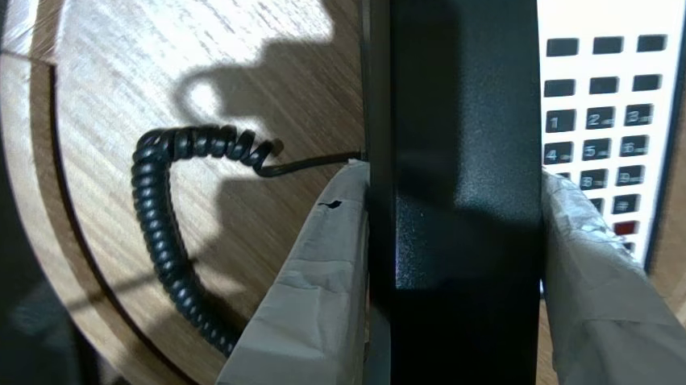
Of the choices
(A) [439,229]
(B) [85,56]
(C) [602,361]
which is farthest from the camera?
(B) [85,56]

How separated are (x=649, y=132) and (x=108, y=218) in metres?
0.265

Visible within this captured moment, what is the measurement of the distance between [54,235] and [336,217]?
222 mm

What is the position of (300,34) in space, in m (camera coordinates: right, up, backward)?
(-0.020, 0.077, -0.264)

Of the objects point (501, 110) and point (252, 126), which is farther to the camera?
point (252, 126)

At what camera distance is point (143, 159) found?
0.259 metres

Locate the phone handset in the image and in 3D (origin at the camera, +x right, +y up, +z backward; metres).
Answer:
(462, 152), at (0.021, 0.007, -0.092)

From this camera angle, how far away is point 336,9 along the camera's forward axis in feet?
0.855

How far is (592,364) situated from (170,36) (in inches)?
9.71

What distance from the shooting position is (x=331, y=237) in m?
0.089

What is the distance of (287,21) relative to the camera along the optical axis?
26.3 cm

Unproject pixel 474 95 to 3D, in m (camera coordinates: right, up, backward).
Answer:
(0.024, 0.017, -0.093)

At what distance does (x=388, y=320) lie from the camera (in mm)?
91

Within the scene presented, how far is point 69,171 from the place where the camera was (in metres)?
0.268

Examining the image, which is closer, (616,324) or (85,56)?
(616,324)

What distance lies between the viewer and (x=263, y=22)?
0.865ft

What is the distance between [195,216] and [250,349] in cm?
21.9

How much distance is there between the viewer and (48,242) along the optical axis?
269 mm
